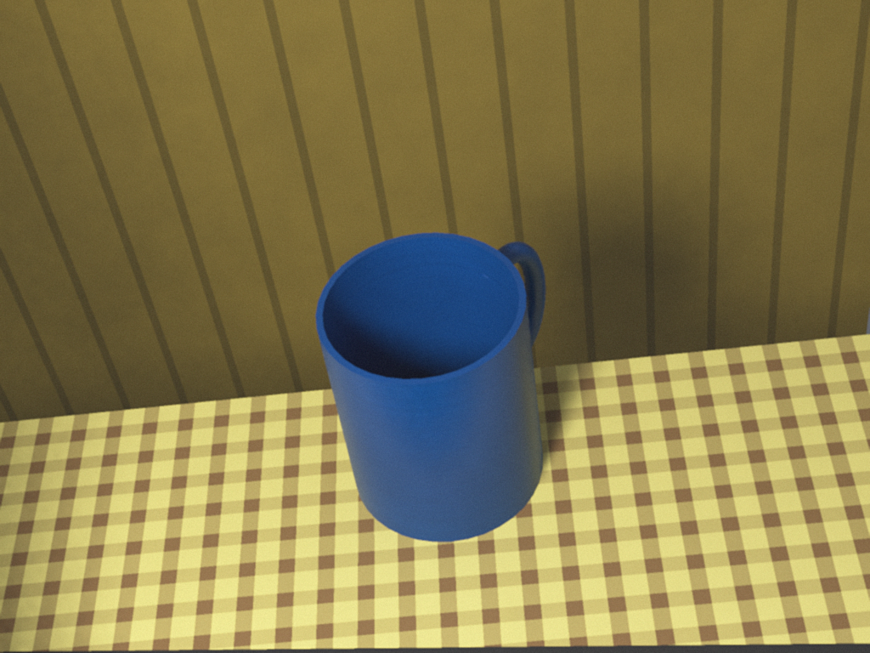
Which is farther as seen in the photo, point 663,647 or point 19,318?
point 19,318

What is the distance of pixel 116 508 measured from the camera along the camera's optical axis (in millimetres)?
733

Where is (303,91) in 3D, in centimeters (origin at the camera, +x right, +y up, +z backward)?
(-9.0, 16.1, -103.3)

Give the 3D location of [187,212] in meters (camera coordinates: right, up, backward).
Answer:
(-0.182, 0.084, -1.109)

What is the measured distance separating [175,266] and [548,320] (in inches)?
11.67

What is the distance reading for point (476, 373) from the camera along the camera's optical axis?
0.622 meters

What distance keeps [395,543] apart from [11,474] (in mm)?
204

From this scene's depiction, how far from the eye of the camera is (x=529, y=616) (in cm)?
66.3

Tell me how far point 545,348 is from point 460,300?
0.528 m

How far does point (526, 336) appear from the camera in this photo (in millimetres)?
647

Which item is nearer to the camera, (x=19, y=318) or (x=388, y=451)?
(x=388, y=451)

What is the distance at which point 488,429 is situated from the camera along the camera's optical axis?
2.131ft

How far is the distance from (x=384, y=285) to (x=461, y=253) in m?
0.040

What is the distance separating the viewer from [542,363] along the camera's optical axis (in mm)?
1238

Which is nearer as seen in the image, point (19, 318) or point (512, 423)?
point (512, 423)

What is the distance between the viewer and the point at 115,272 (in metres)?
1.150

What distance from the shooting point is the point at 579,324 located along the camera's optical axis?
1.207 m
